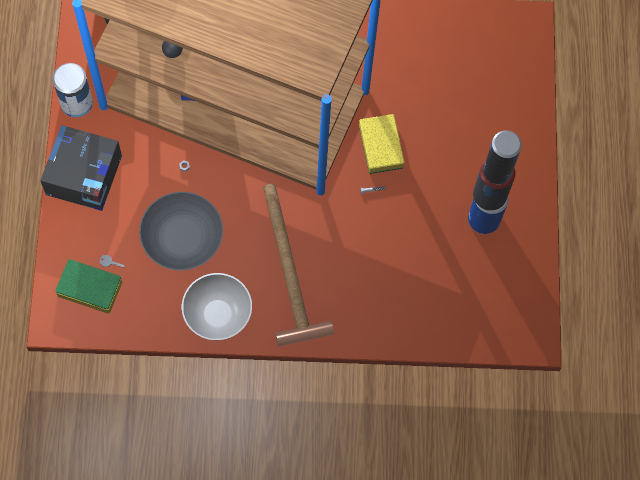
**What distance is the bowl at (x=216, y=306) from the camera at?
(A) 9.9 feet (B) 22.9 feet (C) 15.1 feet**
A

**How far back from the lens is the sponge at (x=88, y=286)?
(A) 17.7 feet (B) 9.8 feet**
B

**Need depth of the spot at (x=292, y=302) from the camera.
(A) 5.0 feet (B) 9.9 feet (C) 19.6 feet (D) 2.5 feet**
B

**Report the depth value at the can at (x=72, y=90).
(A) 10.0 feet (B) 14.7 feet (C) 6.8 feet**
A

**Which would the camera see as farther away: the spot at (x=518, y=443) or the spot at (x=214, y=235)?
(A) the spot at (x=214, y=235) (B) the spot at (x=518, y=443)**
B

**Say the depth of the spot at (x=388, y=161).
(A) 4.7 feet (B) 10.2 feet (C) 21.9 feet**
B

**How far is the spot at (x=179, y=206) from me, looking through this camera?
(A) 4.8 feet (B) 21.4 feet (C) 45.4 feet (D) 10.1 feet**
D

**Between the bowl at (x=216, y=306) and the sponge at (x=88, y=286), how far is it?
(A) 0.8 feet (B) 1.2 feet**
A

